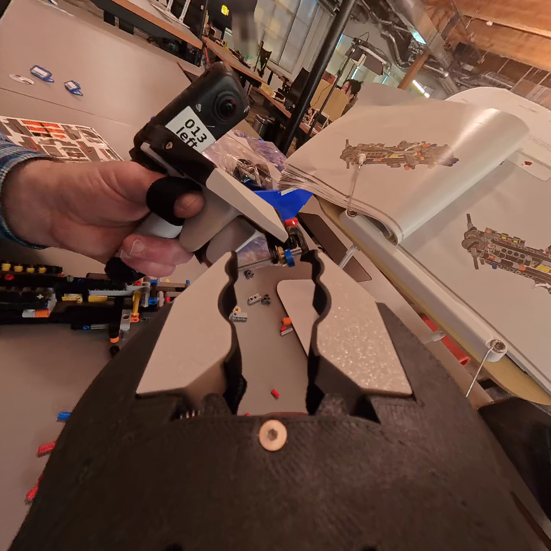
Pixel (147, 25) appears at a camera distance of 125.2 cm.
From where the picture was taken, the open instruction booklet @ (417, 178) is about 25.7 cm away.
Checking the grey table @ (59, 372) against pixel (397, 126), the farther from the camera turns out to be pixel (397, 126).
